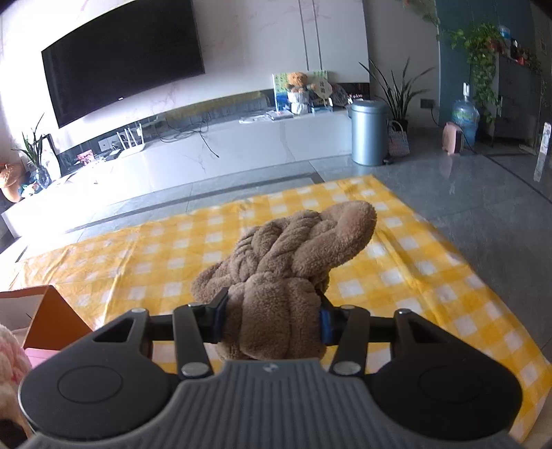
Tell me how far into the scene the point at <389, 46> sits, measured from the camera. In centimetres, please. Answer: approximately 142.9 centimetres
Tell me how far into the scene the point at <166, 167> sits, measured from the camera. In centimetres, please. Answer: approximately 152.1 centimetres
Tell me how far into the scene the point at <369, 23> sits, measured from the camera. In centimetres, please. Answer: approximately 132.0 centimetres
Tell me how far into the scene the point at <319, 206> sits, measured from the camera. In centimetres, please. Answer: approximately 47.7 centimetres
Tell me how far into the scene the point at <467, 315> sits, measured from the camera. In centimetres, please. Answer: approximately 24.3 centimetres
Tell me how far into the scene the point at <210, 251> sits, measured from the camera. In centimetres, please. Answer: approximately 41.2 centimetres
